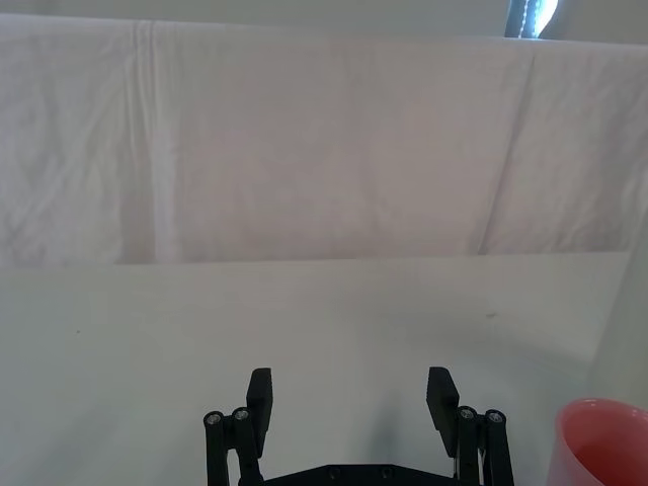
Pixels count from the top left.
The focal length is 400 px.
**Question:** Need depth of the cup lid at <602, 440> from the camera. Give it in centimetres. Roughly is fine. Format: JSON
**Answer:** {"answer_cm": 23}

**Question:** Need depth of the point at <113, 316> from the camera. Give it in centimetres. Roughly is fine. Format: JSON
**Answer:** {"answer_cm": 44}

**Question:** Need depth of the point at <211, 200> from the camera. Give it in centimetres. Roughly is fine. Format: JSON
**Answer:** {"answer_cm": 57}

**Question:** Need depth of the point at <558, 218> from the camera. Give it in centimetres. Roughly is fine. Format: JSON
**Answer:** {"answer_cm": 67}

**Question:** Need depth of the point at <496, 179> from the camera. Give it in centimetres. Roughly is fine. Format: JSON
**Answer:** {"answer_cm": 61}

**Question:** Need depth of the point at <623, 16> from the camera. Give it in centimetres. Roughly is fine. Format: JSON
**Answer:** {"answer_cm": 63}

